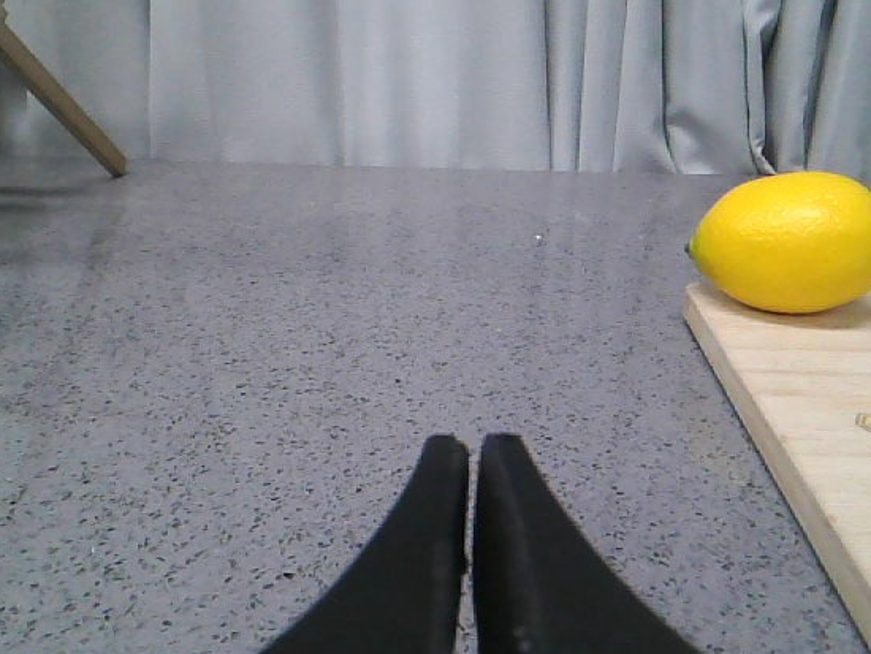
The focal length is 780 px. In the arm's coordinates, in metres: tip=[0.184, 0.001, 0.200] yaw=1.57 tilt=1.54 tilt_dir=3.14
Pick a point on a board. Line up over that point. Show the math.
Board: pixel (855, 396)
Going straight down, the gripper lands: below the image
Gap right in the image ≈ 0.152 m
Gap up in the image ≈ 0.165 m
Image right, in the arm's axes = (cos(yaw), sin(yaw)) = (cos(1.57), sin(1.57)) = (0.001, 1.000)
Image up, in the arm's axes = (-sin(yaw), cos(yaw)) = (-1.000, 0.001)
Move = gap right × image right + gap up × image up = 0.152 × (0.001, 1.000) + 0.165 × (-1.000, 0.001) = (-0.165, 0.152) m
Goal = tip + move = (0.184, 0.001) + (-0.165, 0.152) = (0.019, 0.153) m
Distance to move = √((-0.165)² + 0.152²) = 0.224 m
Lined up before moving (within 0.02 m)? 0.224 ≥ 0.02, so no
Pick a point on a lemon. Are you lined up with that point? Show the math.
Lemon: pixel (798, 241)
Going straight down, the gripper lands: below the image
Gap right in the image ≈ 0.147 m
Gap up in the image ≈ 0.224 m
Image right, in the arm's axes = (cos(yaw), sin(yaw)) = (cos(1.57), sin(1.57)) = (0.001, 1.000)
Image up, in the arm's axes = (-sin(yaw), cos(yaw)) = (-1.000, 0.001)
Move = gap right × image right + gap up × image up = 0.147 × (0.001, 1.000) + 0.224 × (-1.000, 0.001) = (-0.224, 0.147) m
Goal = tip + move = (0.184, 0.001) + (-0.224, 0.147) = (-0.040, 0.148) m
Distance to move = √((-0.224)² + 0.147²) = 0.268 m
Lined up (within 0.02 m)? 0.268 ≥ 0.02, so no
